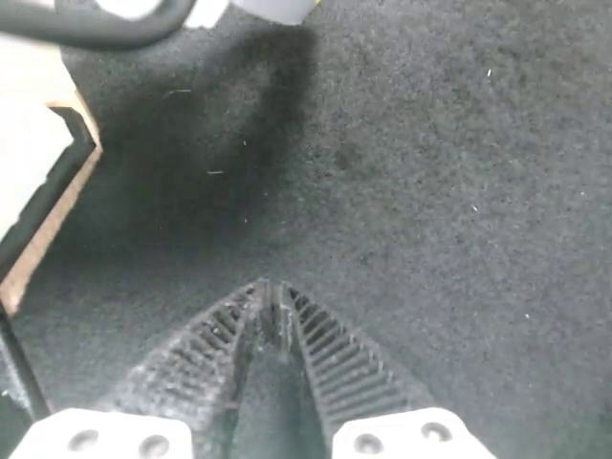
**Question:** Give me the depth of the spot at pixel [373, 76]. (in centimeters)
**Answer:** About 14.6cm

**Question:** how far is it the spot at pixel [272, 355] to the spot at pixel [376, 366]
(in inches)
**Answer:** About 1.4in

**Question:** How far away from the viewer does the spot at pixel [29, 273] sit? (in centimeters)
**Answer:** About 14.4cm

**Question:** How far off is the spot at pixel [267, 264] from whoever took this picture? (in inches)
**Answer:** About 5.5in

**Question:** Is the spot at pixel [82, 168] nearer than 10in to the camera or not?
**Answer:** Yes

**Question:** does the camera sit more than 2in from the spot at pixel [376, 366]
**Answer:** Yes

